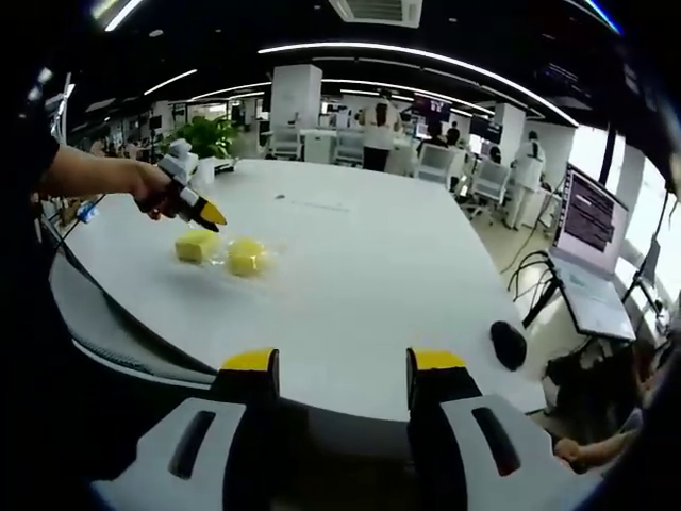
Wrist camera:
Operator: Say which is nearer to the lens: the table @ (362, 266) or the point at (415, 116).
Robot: table @ (362, 266)
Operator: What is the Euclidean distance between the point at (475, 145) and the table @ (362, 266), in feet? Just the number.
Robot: 11.6
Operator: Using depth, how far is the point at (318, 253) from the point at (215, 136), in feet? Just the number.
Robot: 2.4
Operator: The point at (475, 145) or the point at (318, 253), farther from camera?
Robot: point at (475, 145)
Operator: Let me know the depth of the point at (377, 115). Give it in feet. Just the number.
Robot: 7.8
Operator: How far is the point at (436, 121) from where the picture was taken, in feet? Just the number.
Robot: 8.9
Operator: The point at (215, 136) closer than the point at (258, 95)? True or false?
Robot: True.
